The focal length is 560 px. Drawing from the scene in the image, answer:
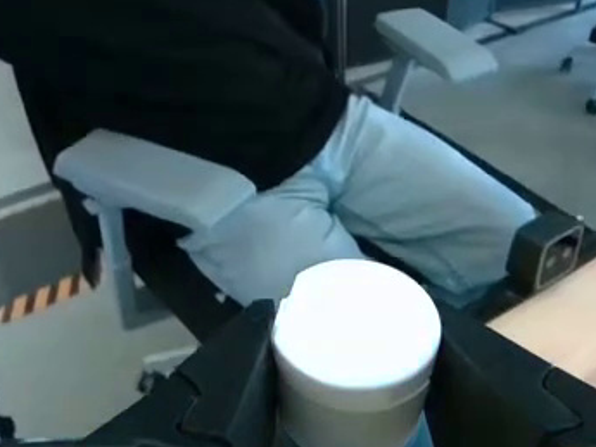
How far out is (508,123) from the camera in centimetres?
226.4

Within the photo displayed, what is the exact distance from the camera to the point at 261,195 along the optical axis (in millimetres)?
805

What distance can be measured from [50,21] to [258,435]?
0.650 meters

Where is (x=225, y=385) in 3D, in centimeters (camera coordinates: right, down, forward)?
(-0.9, 2.0, 7.1)

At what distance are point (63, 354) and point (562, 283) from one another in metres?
1.286

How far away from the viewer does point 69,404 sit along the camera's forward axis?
1.295 m

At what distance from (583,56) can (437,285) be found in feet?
7.752

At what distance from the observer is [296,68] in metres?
0.782

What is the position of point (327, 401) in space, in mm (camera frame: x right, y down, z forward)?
(4, 25, 80)

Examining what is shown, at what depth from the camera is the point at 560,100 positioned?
2.377 meters

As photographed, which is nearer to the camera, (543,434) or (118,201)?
(543,434)

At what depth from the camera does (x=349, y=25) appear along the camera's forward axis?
8.367 ft

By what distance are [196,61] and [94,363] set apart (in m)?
0.956

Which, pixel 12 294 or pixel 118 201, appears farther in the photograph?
pixel 12 294

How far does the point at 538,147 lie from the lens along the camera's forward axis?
211.6 cm

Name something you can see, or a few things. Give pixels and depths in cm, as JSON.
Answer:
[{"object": "seated person", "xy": [275, 133], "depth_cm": 77.8}, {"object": "white cap", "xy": [342, 446], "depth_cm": 8.5}]

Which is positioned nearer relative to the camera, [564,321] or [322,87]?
[564,321]

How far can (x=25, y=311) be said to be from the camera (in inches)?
60.14
